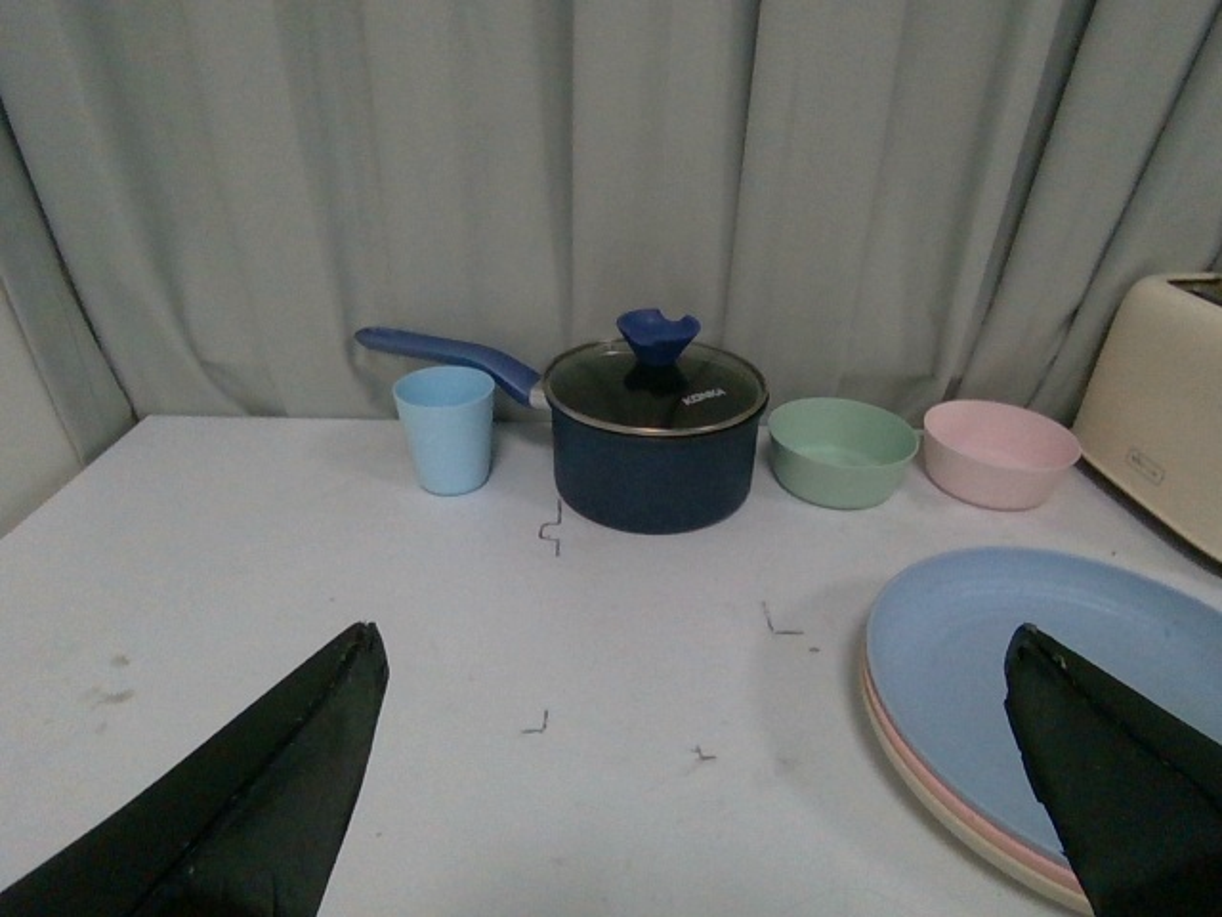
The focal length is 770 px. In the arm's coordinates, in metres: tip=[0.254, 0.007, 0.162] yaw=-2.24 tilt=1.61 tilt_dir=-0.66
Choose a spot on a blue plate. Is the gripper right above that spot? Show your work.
Blue plate: pixel (944, 619)
Spot straight below the gripper: below the image
Offset right in the image ≈ 0.203 m
Offset up in the image ≈ 0.287 m
Image right, in the arm's axes = (cos(yaw), sin(yaw)) = (cos(-2.24), sin(-2.24)) = (-0.620, -0.784)
Image up, in the arm's axes = (-sin(yaw), cos(yaw)) = (0.784, -0.620)
Move = offset right × image right + offset up × image up = 0.203 × (-0.620, -0.784) + 0.287 × (0.784, -0.620) = (0.099, -0.337) m
Target = tip + move = (0.254, 0.007) + (0.099, -0.337) = (0.353, -0.330) m
Distance to move = √(0.099² + (-0.337)²) = 0.351 m
Lined up (within 0.02 m)? 0.351 ≥ 0.02, so no
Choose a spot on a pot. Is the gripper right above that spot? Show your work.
Pot: pixel (655, 411)
Spot straight below the gripper: below the image
Offset right in the image ≈ 0.028 m
Offset up in the image ≈ 0.407 m
Image right, in the arm's axes = (cos(yaw), sin(yaw)) = (cos(-2.24), sin(-2.24)) = (-0.620, -0.784)
Image up, in the arm's axes = (-sin(yaw), cos(yaw)) = (0.784, -0.620)
Move = offset right × image right + offset up × image up = 0.028 × (-0.620, -0.784) + 0.407 × (0.784, -0.620) = (0.302, -0.274) m
Target = tip + move = (0.254, 0.007) + (0.302, -0.274) = (0.556, -0.267) m
Distance to move = √(0.302² + (-0.274)²) = 0.408 m
Lined up (within 0.02 m)? 0.408 ≥ 0.02, so no
